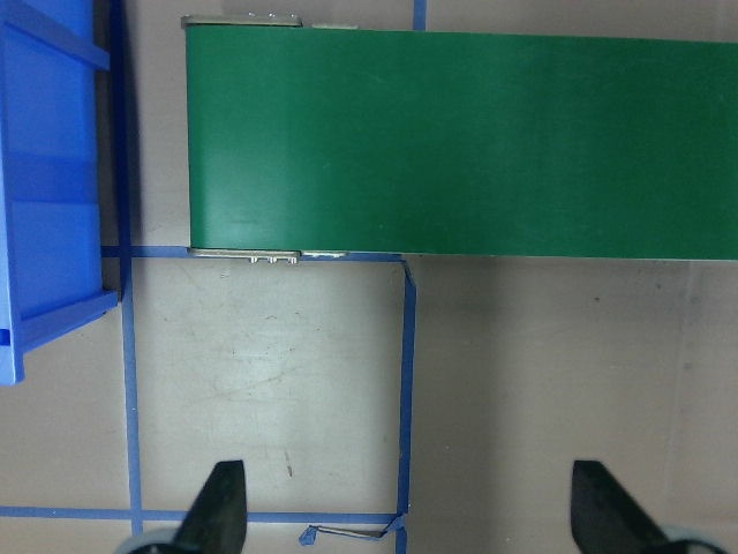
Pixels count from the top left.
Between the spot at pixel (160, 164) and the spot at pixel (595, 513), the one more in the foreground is the spot at pixel (595, 513).
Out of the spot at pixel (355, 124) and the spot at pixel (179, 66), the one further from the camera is the spot at pixel (179, 66).
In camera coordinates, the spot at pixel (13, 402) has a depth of 47 centimetres.
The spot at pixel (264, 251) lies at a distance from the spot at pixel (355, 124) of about 11 centimetres.
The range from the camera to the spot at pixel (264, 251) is 38 centimetres.
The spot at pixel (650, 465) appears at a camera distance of 48 centimetres.
